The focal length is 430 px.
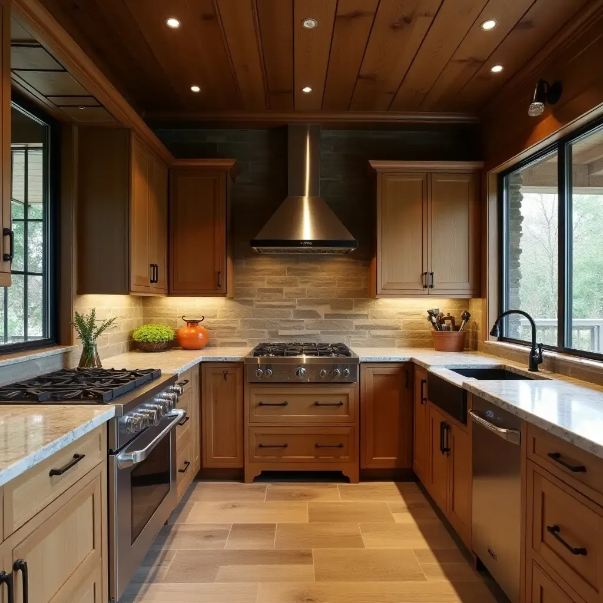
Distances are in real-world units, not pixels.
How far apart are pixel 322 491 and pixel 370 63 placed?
288 cm

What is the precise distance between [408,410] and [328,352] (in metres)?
0.73

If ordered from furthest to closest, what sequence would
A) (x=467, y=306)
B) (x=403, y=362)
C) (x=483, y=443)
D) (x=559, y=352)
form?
(x=467, y=306) → (x=403, y=362) → (x=559, y=352) → (x=483, y=443)

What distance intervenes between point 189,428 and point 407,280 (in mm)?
2007

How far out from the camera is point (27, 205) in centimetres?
242

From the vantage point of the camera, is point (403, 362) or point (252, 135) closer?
point (403, 362)

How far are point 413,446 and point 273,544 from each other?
1.31 m

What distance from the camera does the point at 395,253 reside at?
3510 mm

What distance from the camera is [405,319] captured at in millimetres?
3834

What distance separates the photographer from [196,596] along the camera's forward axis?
1954mm

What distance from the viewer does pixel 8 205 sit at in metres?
1.61

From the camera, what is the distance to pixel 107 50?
264 cm

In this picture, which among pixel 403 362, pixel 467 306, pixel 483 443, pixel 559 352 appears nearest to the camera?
pixel 483 443

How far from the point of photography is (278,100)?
3334 mm

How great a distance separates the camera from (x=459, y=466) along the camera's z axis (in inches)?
91.5

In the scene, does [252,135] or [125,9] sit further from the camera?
[252,135]

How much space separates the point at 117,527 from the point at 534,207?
311 cm

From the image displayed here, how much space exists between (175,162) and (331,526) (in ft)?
9.38

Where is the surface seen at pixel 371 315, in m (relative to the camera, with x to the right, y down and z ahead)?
(0.62, 0.12, 3.84)

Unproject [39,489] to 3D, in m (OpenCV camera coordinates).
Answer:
(-0.74, 0.53, 1.21)

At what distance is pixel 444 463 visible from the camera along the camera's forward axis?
99.7 inches

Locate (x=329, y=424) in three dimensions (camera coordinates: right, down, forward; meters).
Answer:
(0.20, 0.90, 3.15)

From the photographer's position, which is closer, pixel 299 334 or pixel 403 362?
pixel 403 362
